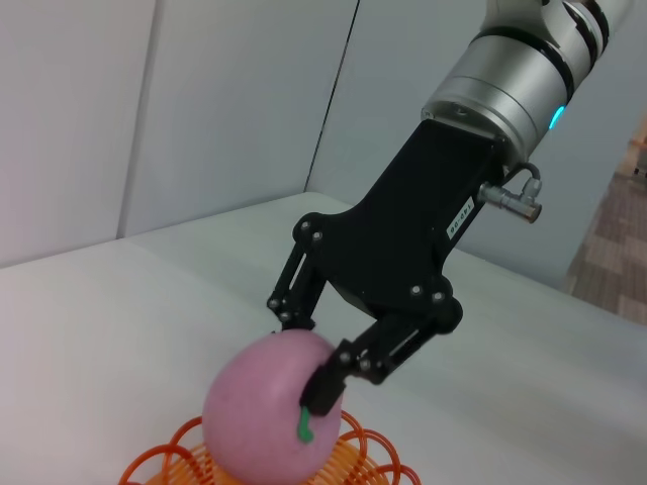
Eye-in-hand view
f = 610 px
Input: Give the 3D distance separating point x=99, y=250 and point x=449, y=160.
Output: 37.3 centimetres
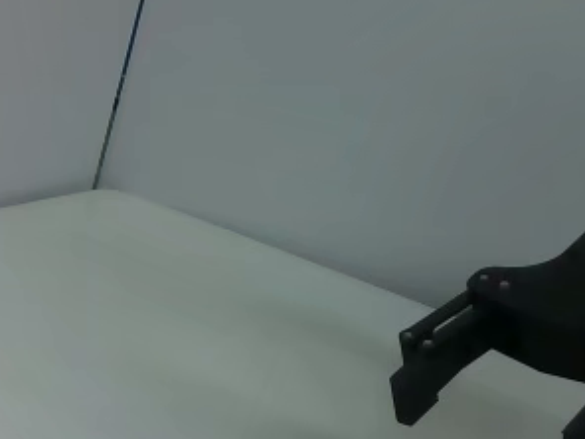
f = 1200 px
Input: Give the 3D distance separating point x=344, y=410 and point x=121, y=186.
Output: 35.2 centimetres
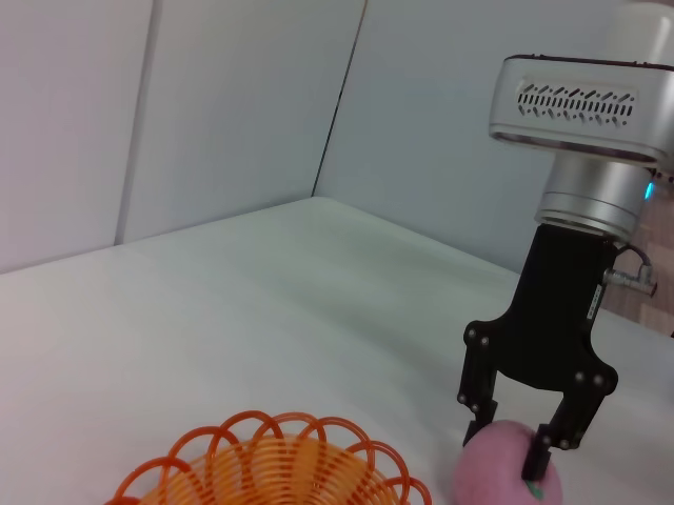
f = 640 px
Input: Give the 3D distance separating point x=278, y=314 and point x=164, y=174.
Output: 17.3 centimetres
